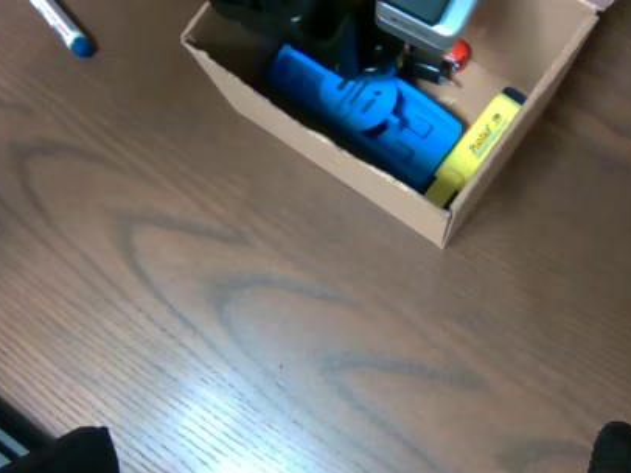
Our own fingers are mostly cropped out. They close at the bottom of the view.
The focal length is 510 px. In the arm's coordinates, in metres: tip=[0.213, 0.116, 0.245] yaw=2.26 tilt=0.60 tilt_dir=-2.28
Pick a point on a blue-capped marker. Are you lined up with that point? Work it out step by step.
Blue-capped marker: pixel (67, 31)
Going straight down, the gripper lands at: (393, 389)
Offset right in the image ~ -0.257 m
Offset up in the image ~ 0.276 m
Image right, in the arm's axes = (cos(yaw), sin(yaw)) = (cos(2.26), sin(2.26)) = (-0.636, 0.772)
Image up, in the arm's axes = (-sin(yaw), cos(yaw)) = (-0.772, -0.636)
Move = offset right * image right + offset up * image up = -0.257 * (-0.636, 0.772) + 0.276 * (-0.772, -0.636) = (-0.050, -0.374) m
Goal = tip + move = (0.213, 0.116) + (-0.050, -0.374) = (0.163, -0.258) m
Distance to move = sqrt((-0.050)**2 + (-0.374)**2) = 0.377 m
Lined up (within 0.02 m)? 0.377 >= 0.02, so no
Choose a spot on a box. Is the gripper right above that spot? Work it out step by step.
Box: pixel (527, 33)
Going straight down, the gripper lands at: (393, 389)
Offset right in the image ~ 0.087 m
Offset up in the image ~ 0.221 m
Image right, in the arm's axes = (cos(yaw), sin(yaw)) = (cos(2.26), sin(2.26)) = (-0.636, 0.772)
Image up, in the arm's axes = (-sin(yaw), cos(yaw)) = (-0.772, -0.636)
Move = offset right * image right + offset up * image up = 0.087 * (-0.636, 0.772) + 0.221 * (-0.772, -0.636) = (-0.226, -0.073) m
Goal = tip + move = (0.213, 0.116) + (-0.226, -0.073) = (-0.013, 0.043) m
Distance to move = sqrt((-0.226)**2 + (-0.073)**2) = 0.237 m
Lined up (within 0.02 m)? 0.237 >= 0.02, so no
